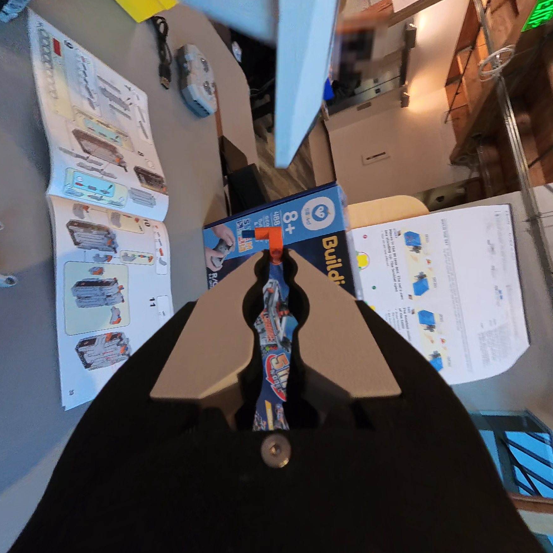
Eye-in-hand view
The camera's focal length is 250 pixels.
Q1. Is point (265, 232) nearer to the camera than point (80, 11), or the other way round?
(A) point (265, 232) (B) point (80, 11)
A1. (A)

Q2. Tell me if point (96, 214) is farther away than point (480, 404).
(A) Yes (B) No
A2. (B)

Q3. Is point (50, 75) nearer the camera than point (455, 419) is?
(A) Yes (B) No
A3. (B)

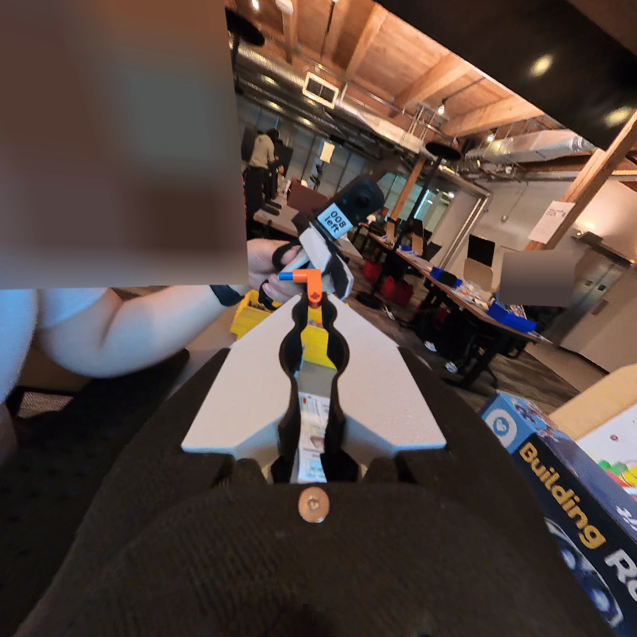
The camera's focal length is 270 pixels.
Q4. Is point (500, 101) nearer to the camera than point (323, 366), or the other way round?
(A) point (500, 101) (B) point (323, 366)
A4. (B)

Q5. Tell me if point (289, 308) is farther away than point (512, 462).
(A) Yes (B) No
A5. (A)

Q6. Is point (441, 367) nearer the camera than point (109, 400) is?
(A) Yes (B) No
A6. (B)

